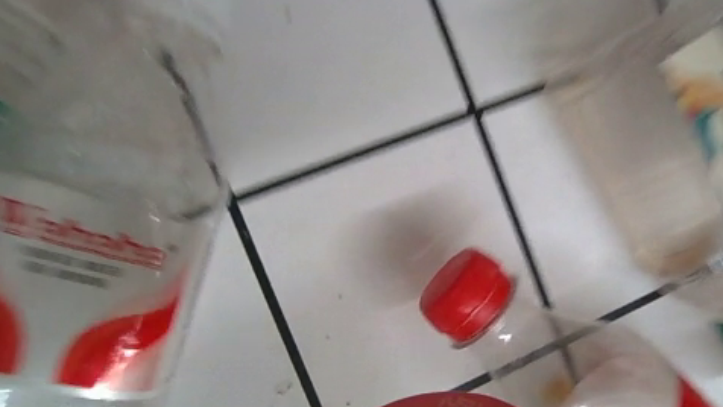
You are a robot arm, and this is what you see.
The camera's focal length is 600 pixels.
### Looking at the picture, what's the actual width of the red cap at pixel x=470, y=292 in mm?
29

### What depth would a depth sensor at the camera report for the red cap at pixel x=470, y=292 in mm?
192

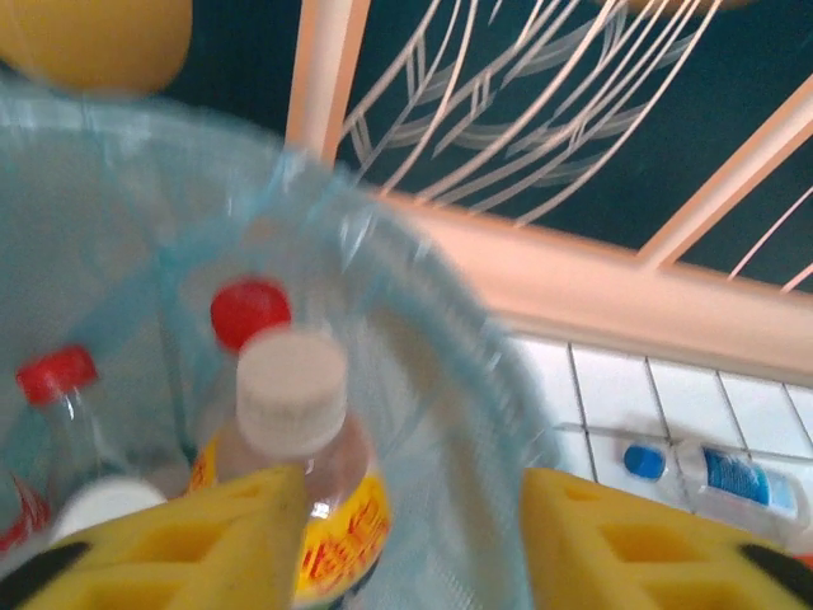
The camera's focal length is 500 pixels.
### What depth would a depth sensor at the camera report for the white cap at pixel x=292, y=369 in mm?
135

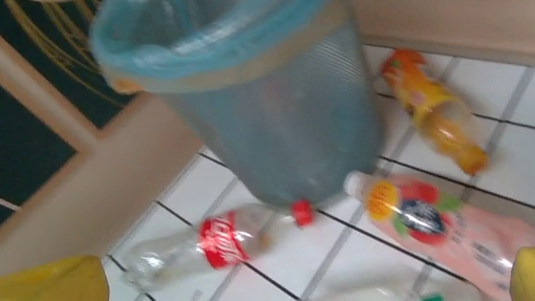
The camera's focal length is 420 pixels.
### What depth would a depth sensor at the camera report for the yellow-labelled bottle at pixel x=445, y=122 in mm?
473

